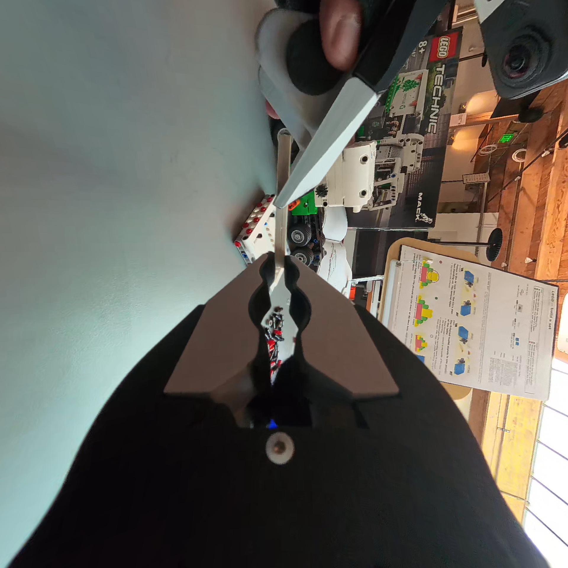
farther item, the spot at pixel [62, 271] vs the spot at pixel [252, 332]: The spot at pixel [62, 271].
distance from camera to the strip @ [282, 232]: 15 cm.
3D dist the strip @ [282, 232] to the spot at pixel [252, 332]: 8 cm.
